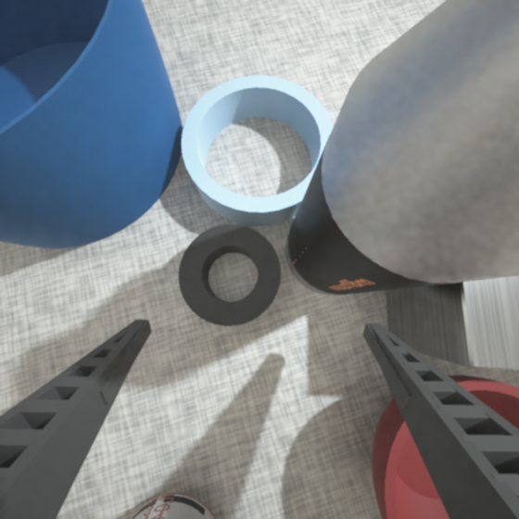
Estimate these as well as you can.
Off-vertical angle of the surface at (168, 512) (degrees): 0
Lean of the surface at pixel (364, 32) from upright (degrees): 90
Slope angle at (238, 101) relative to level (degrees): 90
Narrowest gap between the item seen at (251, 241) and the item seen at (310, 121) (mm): 7
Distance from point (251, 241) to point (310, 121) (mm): 89
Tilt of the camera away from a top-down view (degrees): 11
